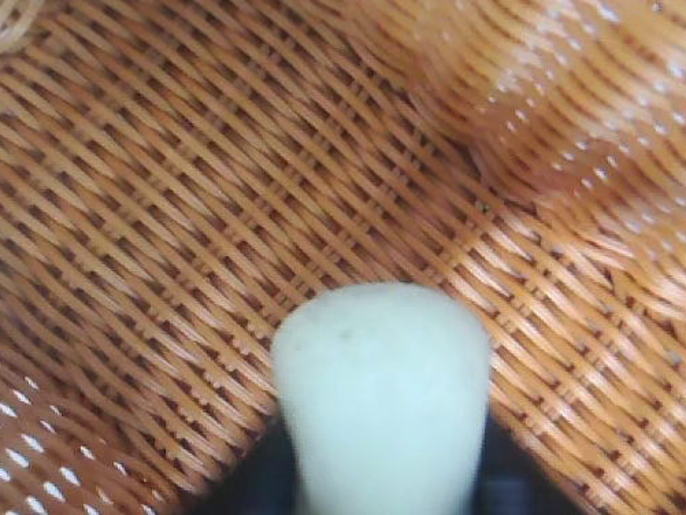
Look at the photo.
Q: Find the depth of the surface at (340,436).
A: The camera is 94 mm from the surface at (340,436).
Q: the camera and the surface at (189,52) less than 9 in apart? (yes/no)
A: yes
